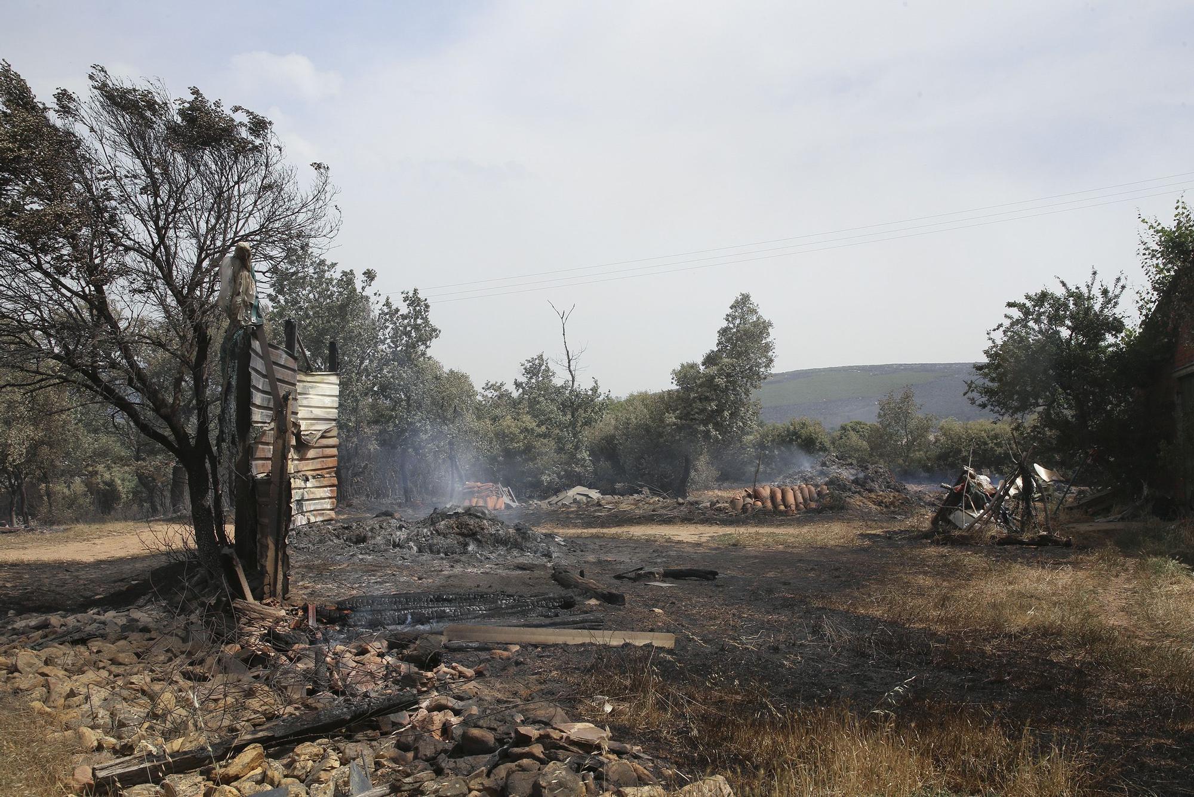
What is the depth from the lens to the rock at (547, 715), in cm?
493.0
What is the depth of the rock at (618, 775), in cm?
392.9
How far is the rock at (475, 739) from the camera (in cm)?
446.5
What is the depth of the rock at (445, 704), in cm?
528.5
